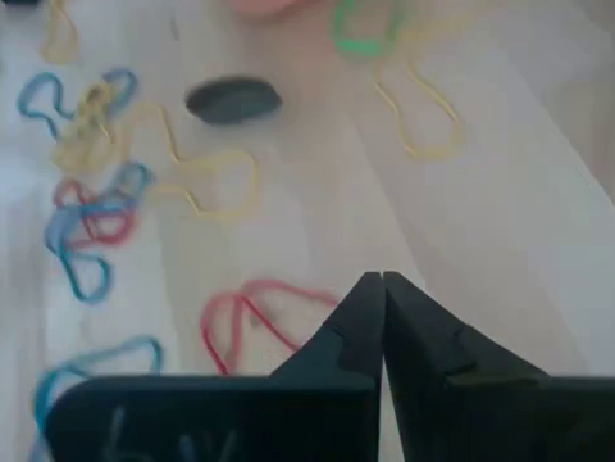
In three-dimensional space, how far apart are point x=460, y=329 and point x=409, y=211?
approximately 0.146 m
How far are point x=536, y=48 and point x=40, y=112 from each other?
approximately 0.380 m
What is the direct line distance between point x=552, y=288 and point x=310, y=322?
approximately 0.116 m
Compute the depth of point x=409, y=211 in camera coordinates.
approximately 0.215 m
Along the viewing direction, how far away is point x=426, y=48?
approximately 0.244 m
